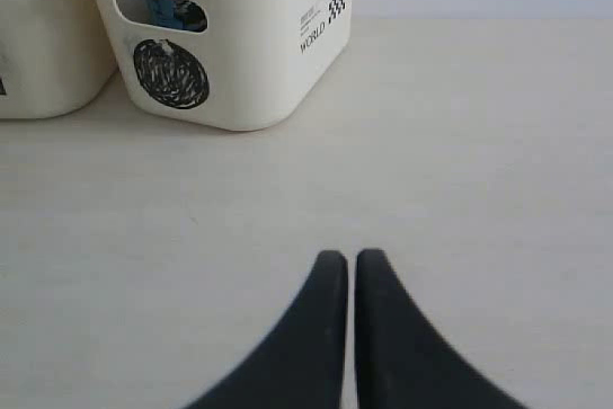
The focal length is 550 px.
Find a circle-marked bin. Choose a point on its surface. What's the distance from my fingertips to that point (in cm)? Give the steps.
Where the fingertips would meet: at (356, 287), depth ≈ 12.0 cm
Circle-marked bin: at (239, 76), depth ≈ 42.9 cm
Forward = object depth - fingertip depth = 42.9 - 12.0 = 30.9 cm
Right of the fingertips ≈ -9.2 cm
Down from the fingertips ≈ -8.1 cm
Straight-line distance = √(forward² + right² + down²) = √(30.9² + (-9.2)² + (-8.1)²) = 33.2 cm
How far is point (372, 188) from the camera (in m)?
0.41
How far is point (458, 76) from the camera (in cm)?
55.0
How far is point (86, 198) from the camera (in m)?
0.40
